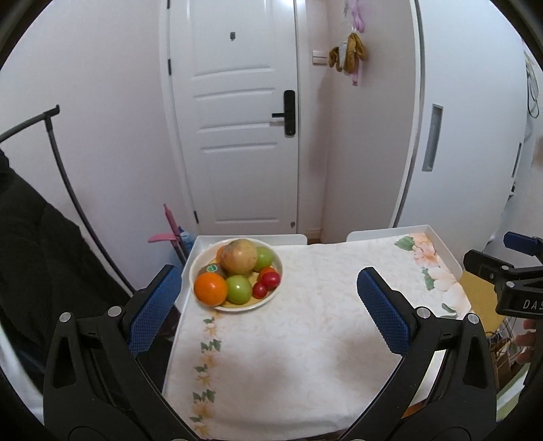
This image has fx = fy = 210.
### Is it the surface at (x=293, y=332) or the surface at (x=235, y=32) that's closer to the camera?
The surface at (x=293, y=332).

### depth from camera for the surface at (x=397, y=296)
Spell it out.
Three inches.

### What distance separates the surface at (x=394, y=75) from the camera? Spell it out.
Seventeen inches.

### What's the range from the camera to the surface at (x=271, y=310)? Spell it out.
Fourteen inches.

### The surface at (x=268, y=243): more than 39 inches from the lens or not?
No.

### What's the depth of the surface at (x=410, y=185) in this frame? Spell it out.
Twenty inches.

